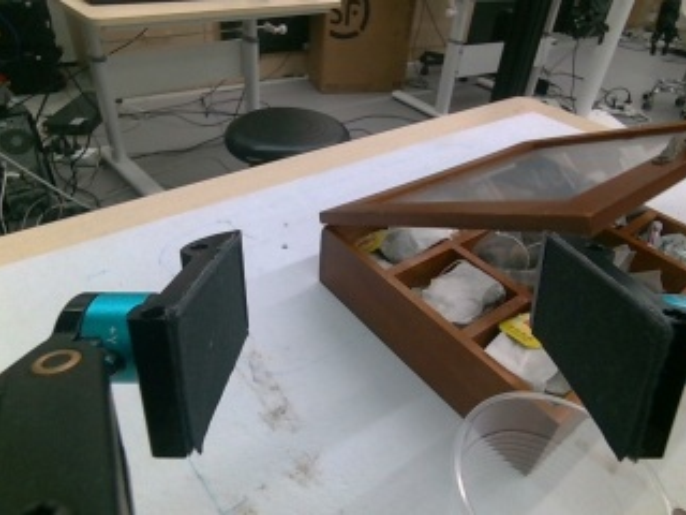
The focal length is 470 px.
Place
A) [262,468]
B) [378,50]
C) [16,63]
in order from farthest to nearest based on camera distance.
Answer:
[378,50] > [16,63] > [262,468]

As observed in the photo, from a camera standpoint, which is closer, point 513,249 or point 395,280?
point 395,280

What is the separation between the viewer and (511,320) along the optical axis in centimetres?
27.2

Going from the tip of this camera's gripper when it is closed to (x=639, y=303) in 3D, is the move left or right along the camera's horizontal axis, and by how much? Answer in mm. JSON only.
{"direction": "right", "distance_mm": 36}

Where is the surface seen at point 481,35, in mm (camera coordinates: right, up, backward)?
(825, 1324, -2742)

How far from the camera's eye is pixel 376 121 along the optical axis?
2406 millimetres

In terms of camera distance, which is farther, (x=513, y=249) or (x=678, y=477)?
(x=513, y=249)

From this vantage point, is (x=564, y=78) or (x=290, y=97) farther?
(x=564, y=78)

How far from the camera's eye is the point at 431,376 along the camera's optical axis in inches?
11.26

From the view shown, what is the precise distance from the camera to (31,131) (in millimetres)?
1387

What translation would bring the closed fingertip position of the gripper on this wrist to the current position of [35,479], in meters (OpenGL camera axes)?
(-0.043, -0.016, 0.066)

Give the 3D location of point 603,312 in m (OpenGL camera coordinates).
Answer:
(0.047, -0.010, -0.084)

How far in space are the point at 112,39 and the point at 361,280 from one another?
1.962m

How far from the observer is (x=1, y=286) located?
13.14 inches

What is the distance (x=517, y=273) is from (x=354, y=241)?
0.115 meters

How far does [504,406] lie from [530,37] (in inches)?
61.12

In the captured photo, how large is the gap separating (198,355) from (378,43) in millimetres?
2806

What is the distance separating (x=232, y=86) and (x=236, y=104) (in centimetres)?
20.8

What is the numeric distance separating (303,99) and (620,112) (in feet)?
6.271

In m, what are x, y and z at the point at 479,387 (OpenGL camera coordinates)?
(0.075, -0.071, -0.254)

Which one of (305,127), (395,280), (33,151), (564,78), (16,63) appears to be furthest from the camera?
(564,78)

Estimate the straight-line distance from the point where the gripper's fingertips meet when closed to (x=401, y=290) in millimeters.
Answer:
174

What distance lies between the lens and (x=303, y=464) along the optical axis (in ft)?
0.806

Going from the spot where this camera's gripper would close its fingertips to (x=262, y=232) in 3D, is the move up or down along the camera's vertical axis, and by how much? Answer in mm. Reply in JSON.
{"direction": "up", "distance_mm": 28}

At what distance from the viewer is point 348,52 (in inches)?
101.51

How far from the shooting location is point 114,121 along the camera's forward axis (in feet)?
5.262

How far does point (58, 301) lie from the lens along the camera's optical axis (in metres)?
0.326
